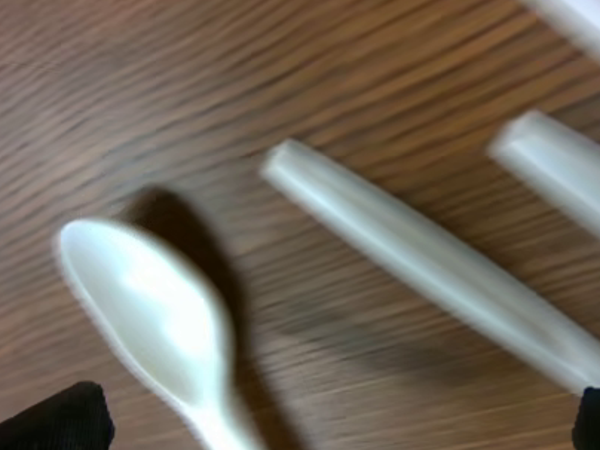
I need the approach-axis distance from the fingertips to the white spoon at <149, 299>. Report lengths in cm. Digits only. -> 2.3
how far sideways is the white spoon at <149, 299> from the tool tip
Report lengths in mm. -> left by 45
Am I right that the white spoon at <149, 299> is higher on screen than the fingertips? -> yes
